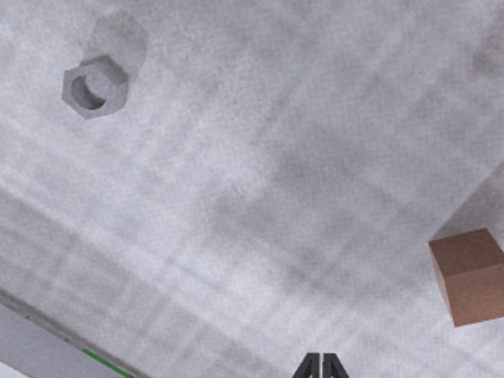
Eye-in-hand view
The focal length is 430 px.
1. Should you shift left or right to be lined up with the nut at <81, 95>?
left
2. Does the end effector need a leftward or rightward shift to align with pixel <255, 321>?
left
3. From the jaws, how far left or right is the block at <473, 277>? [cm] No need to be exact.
right by 4
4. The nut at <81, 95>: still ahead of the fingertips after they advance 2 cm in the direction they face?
yes
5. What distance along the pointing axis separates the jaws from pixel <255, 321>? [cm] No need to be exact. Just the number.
4
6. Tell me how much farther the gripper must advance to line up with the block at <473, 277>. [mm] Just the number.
19
